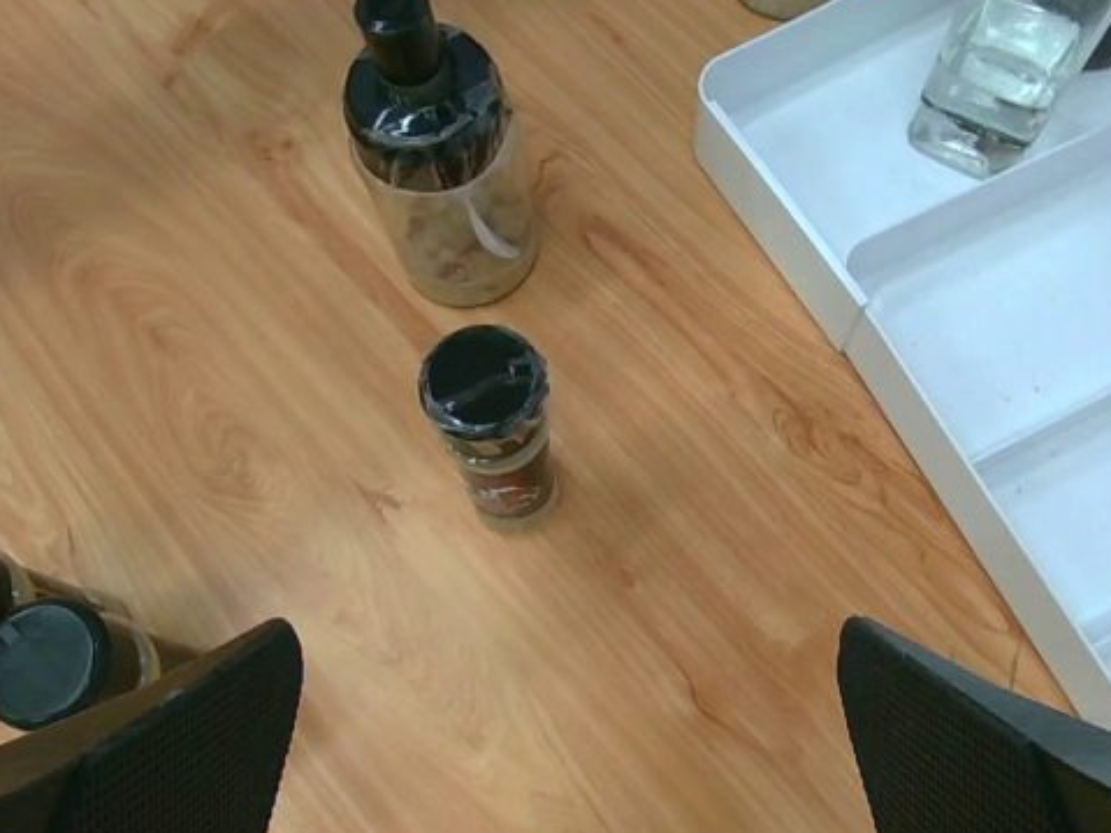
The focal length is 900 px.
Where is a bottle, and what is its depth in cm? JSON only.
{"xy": [430, 114], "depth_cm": 30.9}
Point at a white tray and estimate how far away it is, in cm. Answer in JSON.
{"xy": [1088, 332], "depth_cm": 39.0}
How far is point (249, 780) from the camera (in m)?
0.128
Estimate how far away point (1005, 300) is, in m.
0.396
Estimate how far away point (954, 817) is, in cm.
10.7
